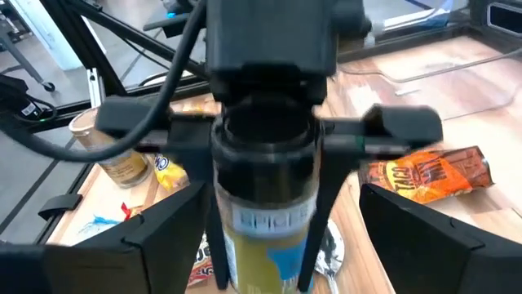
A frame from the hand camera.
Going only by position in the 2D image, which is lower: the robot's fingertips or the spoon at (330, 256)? The spoon at (330, 256) is lower in the 2D image.
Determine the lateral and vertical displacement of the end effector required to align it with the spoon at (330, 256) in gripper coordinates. The in-plane displacement from the gripper axis to the spoon at (330, 256) amounts to 5.3 cm to the right and 12.2 cm down.
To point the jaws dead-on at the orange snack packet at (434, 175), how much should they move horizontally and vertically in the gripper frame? You'd move 17.3 cm to the right and 6.9 cm down.
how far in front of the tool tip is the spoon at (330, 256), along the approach Looks like 9.5 cm.
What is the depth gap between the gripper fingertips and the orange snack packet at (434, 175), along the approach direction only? Still 15.6 cm.
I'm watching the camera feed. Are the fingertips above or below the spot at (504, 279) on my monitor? In the picture, the fingertips are above the spot at (504, 279).
